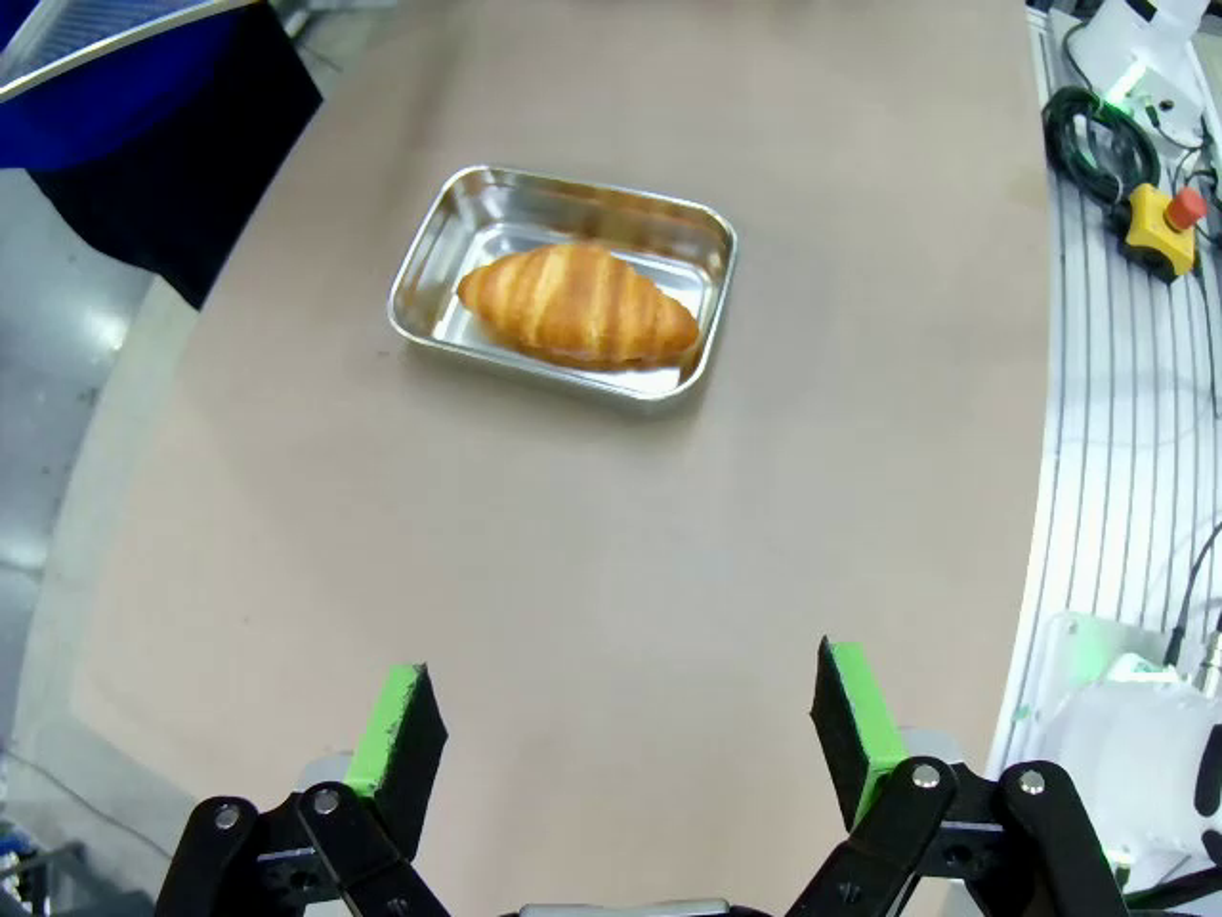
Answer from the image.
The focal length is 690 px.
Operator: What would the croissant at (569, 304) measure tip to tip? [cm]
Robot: 13.8 centimeters
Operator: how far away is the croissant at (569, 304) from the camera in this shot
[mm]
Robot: 391 millimeters
